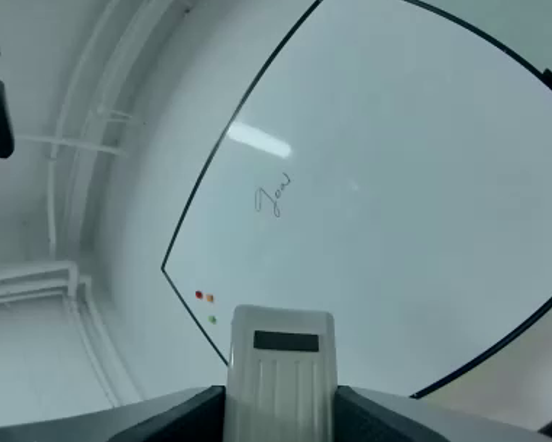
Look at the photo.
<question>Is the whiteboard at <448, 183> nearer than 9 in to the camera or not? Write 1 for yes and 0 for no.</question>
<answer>0</answer>
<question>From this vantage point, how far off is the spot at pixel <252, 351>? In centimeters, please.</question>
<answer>around 9.0 cm</answer>
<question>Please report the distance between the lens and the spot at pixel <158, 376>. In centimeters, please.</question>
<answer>around 133.4 cm</answer>
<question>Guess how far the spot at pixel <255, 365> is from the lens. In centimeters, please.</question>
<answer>around 8.6 cm</answer>
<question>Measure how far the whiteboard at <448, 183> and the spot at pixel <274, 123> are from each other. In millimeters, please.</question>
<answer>around 428 mm</answer>
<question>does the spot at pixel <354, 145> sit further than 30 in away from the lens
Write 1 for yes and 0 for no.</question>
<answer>0</answer>
